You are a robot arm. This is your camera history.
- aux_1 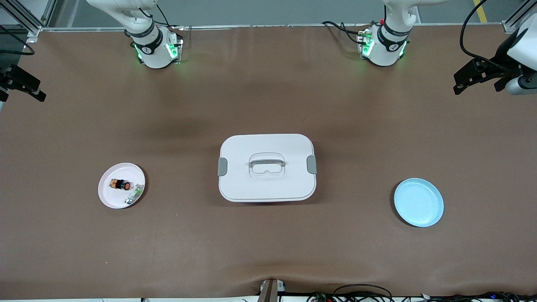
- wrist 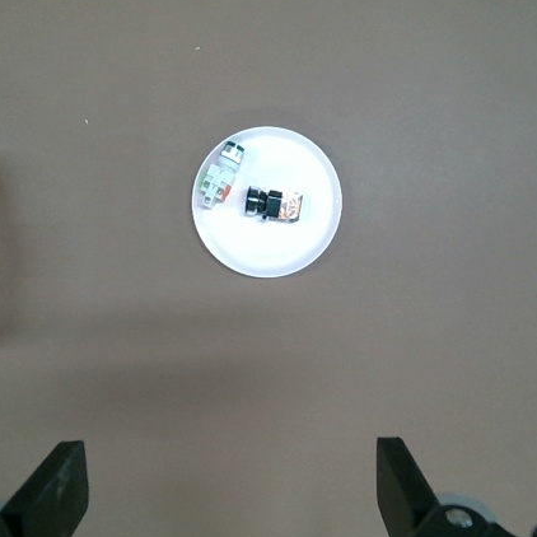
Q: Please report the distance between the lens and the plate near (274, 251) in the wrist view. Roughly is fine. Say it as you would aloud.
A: Sixty-three centimetres
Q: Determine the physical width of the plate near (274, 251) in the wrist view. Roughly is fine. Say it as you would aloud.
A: Nineteen centimetres
